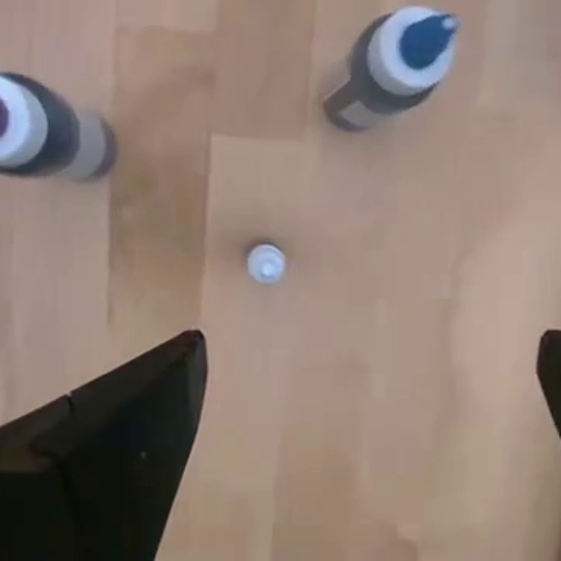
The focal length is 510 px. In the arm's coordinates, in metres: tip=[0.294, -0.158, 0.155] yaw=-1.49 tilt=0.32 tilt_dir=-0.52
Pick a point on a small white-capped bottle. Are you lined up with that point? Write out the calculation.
Small white-capped bottle: pixel (265, 261)
Going straight down, the gripper lands at: (286, 286)
Offset right in the picture ≈ -0.014 m
Offset up in the picture ≈ 0.015 m
Picture right, in the arm's axes = (cos(yaw), sin(yaw)) = (cos(-1.49), sin(-1.49)) = (0.081, -0.997)
Picture up, in the arm's axes = (-sin(yaw), cos(yaw)) = (0.997, 0.081)
Move = offset right × picture right + offset up × picture up = -0.014 × (0.081, -0.997) + 0.015 × (0.997, 0.081) = (0.014, 0.015) m
Target = tip + move = (0.294, -0.158) + (0.014, 0.015) = (0.308, -0.143) m
Length of the move = √(0.014² + 0.015²) = 0.021 m
Lined up (within 0.02 m)? 0.021 ≥ 0.02, so no
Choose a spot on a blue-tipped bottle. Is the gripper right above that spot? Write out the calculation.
Blue-tipped bottle: pixel (393, 63)
Going straight down, the gripper lands at: (286, 286)
Offset right in the picture ≈ 0.025 m
Offset up in the picture ≈ 0.085 m
Picture right, in the arm's axes = (cos(yaw), sin(yaw)) = (cos(-1.49), sin(-1.49)) = (0.081, -0.997)
Picture up, in the arm's axes = (-sin(yaw), cos(yaw)) = (0.997, 0.081)
Move = offset right × picture right + offset up × picture up = 0.025 × (0.081, -0.997) + 0.085 × (0.997, 0.081) = (0.087, -0.018) m
Target = tip + move = (0.294, -0.158) + (0.087, -0.018) = (0.381, -0.176) m
Length of the move = √(0.087² + (-0.018)²) = 0.089 m
Lined up (within 0.02 m)? 0.089 ≥ 0.02, so no
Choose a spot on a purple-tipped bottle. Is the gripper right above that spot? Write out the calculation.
Purple-tipped bottle: pixel (10, 127)
Going straight down, the gripper lands at: (286, 286)
Offset right in the picture ≈ -0.094 m
Offset up in the picture ≈ 0.060 m
Picture right, in the arm's axes = (cos(yaw), sin(yaw)) = (cos(-1.49), sin(-1.49)) = (0.081, -0.997)
Picture up, in the arm's axes = (-sin(yaw), cos(yaw)) = (0.997, 0.081)
Move = offset right × picture right + offset up × picture up = -0.094 × (0.081, -0.997) + 0.060 × (0.997, 0.081) = (0.052, 0.099) m
Target = tip + move = (0.294, -0.158) + (0.052, 0.099) = (0.346, -0.059) m
Length of the move = √(0.052² + 0.099²) = 0.112 m
Lined up (within 0.02 m)? 0.112 ≥ 0.02, so no
